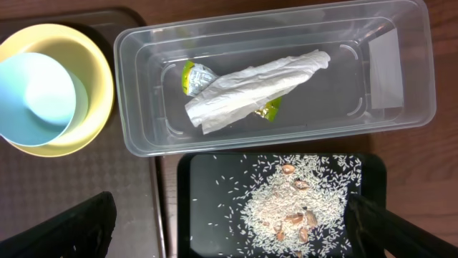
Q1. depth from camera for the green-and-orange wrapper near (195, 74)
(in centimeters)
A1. That's 31.0 centimeters.

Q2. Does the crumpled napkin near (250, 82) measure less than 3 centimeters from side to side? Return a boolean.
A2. false

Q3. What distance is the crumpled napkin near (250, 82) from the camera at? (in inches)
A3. It's roughly 11.7 inches from the lens.

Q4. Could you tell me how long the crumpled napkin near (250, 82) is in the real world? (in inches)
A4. Roughly 7.8 inches.

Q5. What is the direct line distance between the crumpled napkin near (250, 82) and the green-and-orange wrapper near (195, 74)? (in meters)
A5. About 0.075 meters, straight-line.

